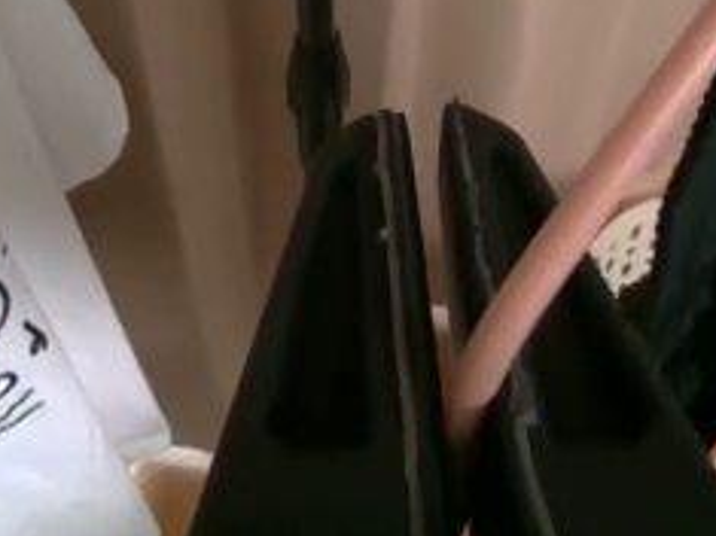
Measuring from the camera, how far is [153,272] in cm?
90.9

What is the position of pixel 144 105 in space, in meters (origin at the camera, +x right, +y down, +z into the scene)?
(-0.159, -0.122, 0.733)

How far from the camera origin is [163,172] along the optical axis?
2.610 feet

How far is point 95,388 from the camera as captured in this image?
78.9cm

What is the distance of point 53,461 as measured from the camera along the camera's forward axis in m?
0.696

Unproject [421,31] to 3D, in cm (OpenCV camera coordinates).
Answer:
(6.4, -23.8, 98.6)

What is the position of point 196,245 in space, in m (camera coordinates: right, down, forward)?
(-0.147, -0.022, 0.909)

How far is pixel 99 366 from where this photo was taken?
0.779m

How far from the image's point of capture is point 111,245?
2.824 feet

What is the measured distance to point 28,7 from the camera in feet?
1.815

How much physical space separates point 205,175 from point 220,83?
0.090 m

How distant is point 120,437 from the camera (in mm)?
879

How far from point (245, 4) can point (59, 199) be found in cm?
27.0

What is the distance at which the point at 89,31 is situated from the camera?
2.141 feet
